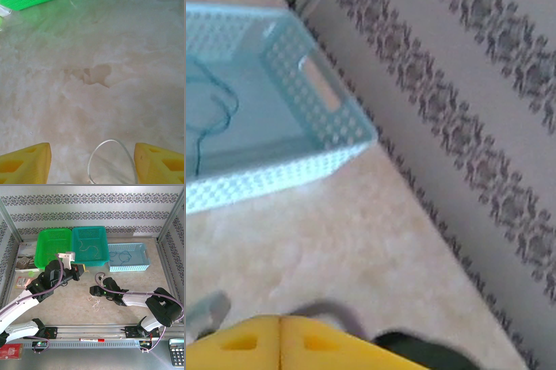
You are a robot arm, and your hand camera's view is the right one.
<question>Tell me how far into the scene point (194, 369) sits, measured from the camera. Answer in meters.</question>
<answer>Somewhere near 0.071 m.</answer>
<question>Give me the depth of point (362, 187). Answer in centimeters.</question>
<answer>It's roughly 69.4 cm from the lens.</answer>
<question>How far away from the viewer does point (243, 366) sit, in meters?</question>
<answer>I'd say 0.073 m.</answer>
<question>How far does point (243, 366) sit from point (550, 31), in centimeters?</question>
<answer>Around 70.2 cm.</answer>
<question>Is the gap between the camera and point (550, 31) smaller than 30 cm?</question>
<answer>No.</answer>
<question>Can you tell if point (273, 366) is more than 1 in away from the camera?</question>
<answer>Yes.</answer>
